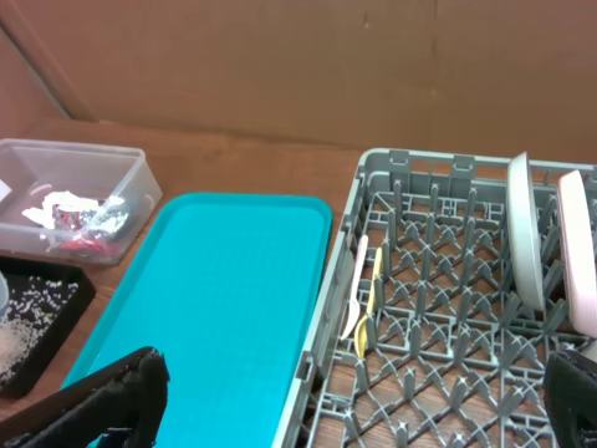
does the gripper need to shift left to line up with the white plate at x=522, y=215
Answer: no
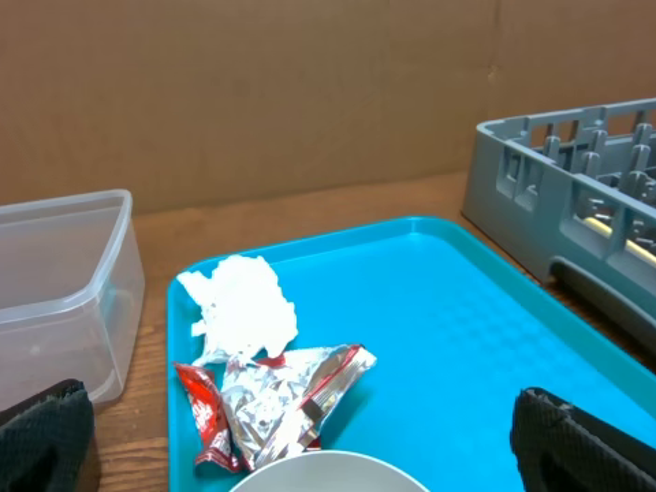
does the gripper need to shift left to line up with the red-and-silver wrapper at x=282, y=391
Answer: yes
